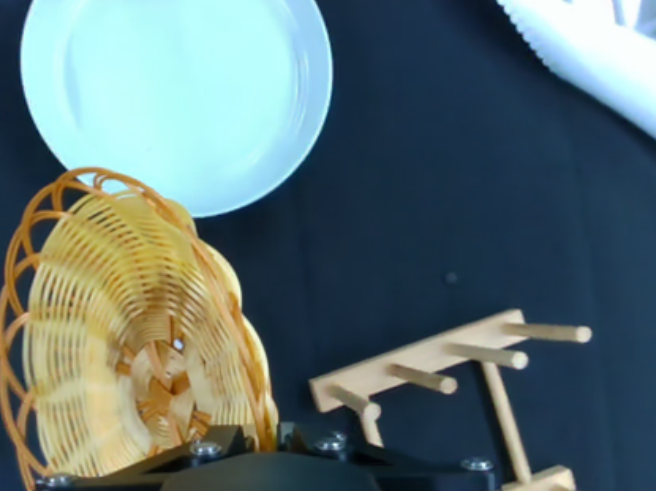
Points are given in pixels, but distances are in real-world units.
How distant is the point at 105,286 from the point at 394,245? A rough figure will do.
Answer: That's roughly 30 cm.
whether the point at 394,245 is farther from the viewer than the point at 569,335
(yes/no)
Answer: Yes
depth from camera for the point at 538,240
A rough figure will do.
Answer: I'd estimate 53 cm.
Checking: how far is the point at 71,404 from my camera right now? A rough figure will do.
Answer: Around 23 cm.
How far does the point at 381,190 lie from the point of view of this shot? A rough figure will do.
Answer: 51 cm, roughly.
